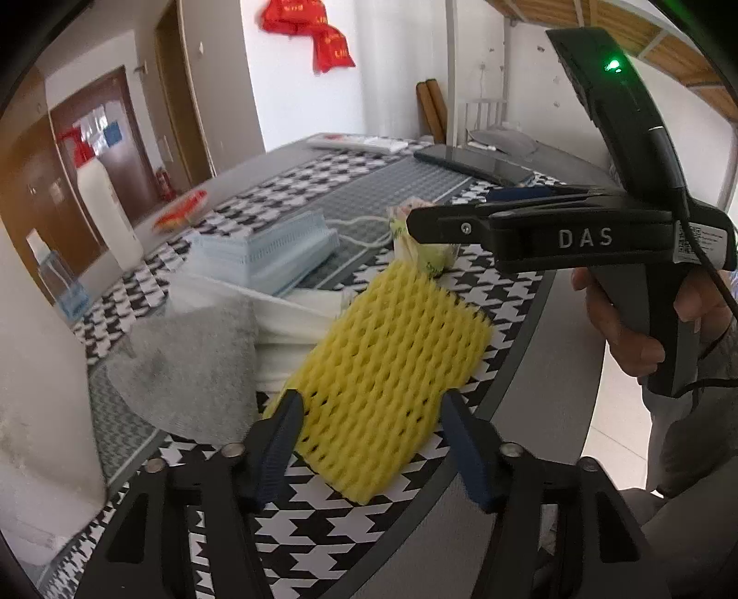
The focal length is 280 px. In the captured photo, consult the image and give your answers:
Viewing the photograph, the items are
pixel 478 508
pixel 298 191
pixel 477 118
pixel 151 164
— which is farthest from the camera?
pixel 151 164

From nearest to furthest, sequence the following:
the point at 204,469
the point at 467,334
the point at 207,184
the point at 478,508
the point at 204,469 < the point at 478,508 < the point at 467,334 < the point at 207,184

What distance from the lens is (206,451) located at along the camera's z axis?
11.9 cm

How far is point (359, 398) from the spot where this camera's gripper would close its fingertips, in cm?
1.4

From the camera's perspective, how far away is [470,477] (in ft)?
0.246

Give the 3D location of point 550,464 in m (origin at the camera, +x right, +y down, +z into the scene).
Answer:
(0.056, 0.045, 0.067)

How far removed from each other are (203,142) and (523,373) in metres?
2.187

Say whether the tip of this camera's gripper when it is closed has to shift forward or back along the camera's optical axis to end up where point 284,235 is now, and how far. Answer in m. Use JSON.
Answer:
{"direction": "forward", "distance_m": 0.036}

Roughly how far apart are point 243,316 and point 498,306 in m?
0.152

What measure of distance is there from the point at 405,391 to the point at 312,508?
68 millimetres

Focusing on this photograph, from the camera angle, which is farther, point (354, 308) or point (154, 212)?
point (154, 212)

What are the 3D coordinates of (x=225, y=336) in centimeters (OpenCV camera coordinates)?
(-7.4, 0.8, 13.1)

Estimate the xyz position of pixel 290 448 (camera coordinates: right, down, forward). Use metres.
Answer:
(-0.029, 0.047, 0.094)

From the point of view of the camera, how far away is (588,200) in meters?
0.075

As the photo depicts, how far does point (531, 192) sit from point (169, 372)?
26.7 cm

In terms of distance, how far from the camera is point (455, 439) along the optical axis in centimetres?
9.7

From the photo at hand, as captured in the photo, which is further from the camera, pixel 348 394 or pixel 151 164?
pixel 151 164

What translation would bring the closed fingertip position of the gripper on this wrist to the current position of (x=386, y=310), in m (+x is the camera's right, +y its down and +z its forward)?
(0.007, -0.040, 0.001)

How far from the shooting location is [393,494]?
4.16 inches

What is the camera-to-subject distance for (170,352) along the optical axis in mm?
140

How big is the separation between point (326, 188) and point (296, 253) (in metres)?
0.175

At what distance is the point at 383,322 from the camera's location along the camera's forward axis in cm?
13.1

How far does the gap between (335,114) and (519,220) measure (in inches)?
66.19

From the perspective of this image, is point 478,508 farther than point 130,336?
No

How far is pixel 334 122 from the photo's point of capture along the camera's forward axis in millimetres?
1316

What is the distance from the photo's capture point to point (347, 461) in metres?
0.108

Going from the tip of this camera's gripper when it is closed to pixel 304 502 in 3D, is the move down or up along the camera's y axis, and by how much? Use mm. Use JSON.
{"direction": "down", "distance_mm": 45}
